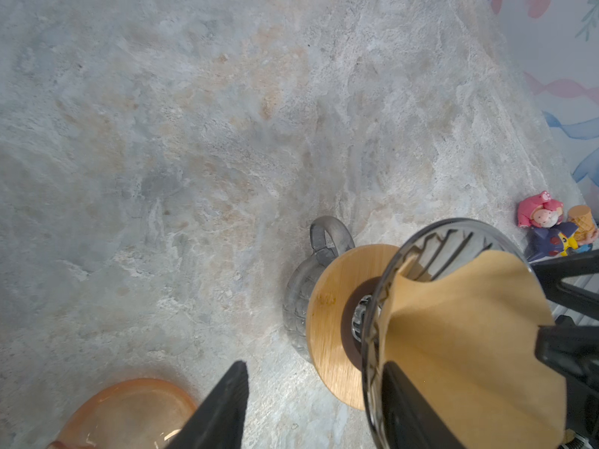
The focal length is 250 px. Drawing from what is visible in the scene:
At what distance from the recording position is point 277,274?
0.258 m

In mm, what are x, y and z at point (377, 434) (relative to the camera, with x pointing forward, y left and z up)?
(79, -26, -64)

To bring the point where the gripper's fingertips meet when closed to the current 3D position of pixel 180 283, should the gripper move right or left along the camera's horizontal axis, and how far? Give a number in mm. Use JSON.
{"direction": "left", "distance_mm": 114}

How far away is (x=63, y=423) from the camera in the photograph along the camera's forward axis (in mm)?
212

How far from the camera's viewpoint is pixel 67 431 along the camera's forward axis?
0.671 ft

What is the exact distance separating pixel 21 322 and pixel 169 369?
0.114 m

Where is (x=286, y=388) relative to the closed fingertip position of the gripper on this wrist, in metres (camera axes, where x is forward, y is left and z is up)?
(0.157, 0.018, -0.100)

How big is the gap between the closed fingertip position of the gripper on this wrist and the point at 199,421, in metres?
0.042

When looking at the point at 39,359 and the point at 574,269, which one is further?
the point at 39,359

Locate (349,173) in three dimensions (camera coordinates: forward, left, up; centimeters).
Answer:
(28.5, -5.9, 5.4)

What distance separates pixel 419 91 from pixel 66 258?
40.4cm

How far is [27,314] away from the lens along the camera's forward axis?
0.213 m

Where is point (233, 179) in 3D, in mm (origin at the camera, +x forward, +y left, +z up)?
(256, 64, 41)

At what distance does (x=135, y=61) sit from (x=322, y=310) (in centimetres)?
26.8

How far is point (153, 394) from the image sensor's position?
0.731ft

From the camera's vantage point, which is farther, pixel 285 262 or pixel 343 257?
pixel 285 262

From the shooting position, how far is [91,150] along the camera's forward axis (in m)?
0.233

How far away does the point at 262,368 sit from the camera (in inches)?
9.69

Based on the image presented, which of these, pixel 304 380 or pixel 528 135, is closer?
pixel 304 380

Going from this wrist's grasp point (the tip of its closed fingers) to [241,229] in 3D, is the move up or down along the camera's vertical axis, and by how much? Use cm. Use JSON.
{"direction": "up", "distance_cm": 4.8}

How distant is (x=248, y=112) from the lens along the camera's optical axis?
266mm

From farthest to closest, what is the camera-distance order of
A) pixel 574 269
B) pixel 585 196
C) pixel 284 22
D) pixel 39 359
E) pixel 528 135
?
pixel 585 196 → pixel 528 135 → pixel 284 22 → pixel 39 359 → pixel 574 269

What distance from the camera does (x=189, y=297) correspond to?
0.239 metres

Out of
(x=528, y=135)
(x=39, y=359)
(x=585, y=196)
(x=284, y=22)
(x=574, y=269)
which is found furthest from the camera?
(x=585, y=196)

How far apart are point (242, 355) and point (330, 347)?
0.125 metres

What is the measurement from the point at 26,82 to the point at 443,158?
42.3cm

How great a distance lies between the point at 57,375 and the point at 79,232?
10.7 centimetres
